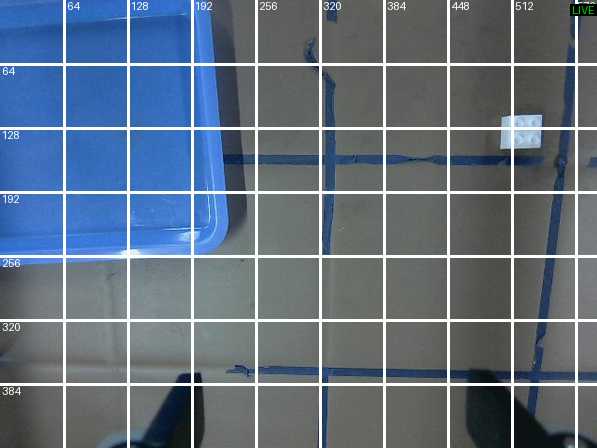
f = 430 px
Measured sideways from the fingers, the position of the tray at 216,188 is 0.096 metres left.
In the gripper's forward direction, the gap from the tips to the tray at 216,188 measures 0.280 metres.
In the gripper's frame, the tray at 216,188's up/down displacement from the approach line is 0.063 metres up.
